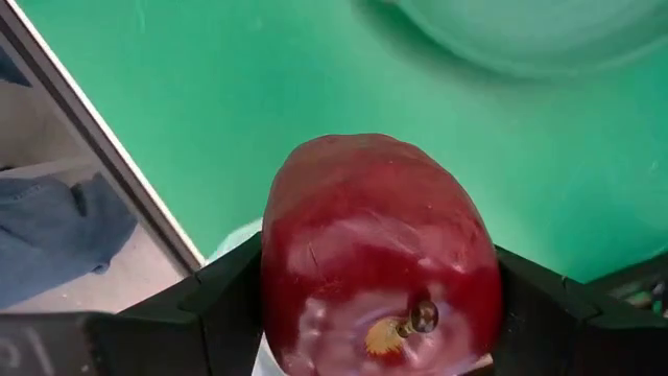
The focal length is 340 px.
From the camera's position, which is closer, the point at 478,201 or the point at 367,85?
the point at 367,85

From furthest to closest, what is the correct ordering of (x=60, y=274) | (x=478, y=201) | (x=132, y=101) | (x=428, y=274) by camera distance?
(x=60, y=274), (x=478, y=201), (x=132, y=101), (x=428, y=274)

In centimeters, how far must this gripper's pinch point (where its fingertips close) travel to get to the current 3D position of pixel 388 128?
14.8

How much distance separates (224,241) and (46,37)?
175 mm

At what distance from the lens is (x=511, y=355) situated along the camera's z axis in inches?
3.13

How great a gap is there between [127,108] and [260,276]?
20.2 centimetres

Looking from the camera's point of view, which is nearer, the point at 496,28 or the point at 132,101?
the point at 496,28

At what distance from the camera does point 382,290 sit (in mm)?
72

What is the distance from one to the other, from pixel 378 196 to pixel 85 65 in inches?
9.32

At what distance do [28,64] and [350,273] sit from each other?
26.5 cm

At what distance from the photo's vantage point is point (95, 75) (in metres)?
0.219

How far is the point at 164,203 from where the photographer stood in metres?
0.253

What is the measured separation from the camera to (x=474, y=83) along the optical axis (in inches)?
9.12

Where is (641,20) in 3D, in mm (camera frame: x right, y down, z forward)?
(170, -95, 188)

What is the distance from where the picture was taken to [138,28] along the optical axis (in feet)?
0.691

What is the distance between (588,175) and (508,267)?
0.784ft

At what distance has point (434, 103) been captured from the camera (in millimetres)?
236

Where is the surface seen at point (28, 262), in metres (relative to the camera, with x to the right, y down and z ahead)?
(-0.503, 0.118, 0.545)

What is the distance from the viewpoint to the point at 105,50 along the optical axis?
0.214 m

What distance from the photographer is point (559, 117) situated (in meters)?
0.243

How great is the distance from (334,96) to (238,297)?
17.9 centimetres

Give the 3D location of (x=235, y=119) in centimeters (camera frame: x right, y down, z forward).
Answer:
(-7.1, -4.9, 23.4)

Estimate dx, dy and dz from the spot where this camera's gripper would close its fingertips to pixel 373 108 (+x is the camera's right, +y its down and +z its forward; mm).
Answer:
(14, -75, 125)

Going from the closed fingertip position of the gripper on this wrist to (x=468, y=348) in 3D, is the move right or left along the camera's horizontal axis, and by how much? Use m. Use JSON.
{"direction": "right", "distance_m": 0.020}

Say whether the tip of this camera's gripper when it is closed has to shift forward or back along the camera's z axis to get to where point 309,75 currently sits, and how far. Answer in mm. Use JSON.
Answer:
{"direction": "forward", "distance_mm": 116}

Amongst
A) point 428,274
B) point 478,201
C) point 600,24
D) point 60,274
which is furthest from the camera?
point 60,274
